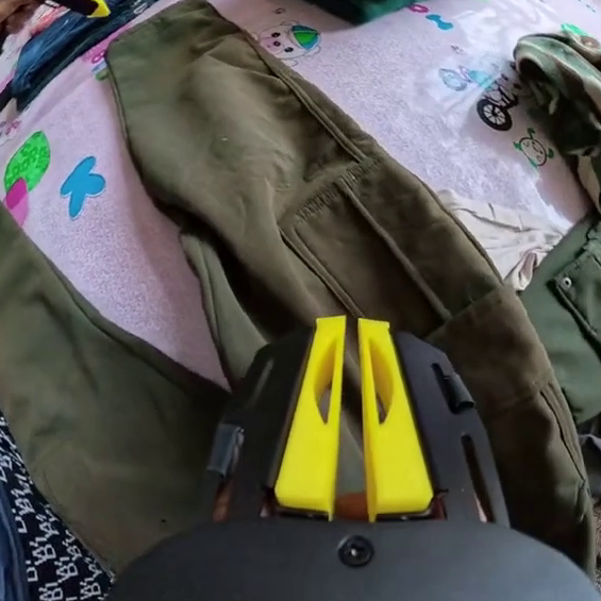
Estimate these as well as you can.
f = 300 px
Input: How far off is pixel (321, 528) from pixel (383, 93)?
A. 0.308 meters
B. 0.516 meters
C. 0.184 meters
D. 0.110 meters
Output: B.
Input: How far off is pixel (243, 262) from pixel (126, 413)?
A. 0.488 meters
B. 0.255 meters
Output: B.
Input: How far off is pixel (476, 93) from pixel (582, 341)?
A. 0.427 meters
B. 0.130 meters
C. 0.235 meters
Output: A.
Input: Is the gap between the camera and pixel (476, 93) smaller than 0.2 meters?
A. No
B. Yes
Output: A.
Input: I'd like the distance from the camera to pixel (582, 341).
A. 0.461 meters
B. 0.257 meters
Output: B.
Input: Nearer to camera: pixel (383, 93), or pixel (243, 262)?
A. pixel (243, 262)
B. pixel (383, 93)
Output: A.
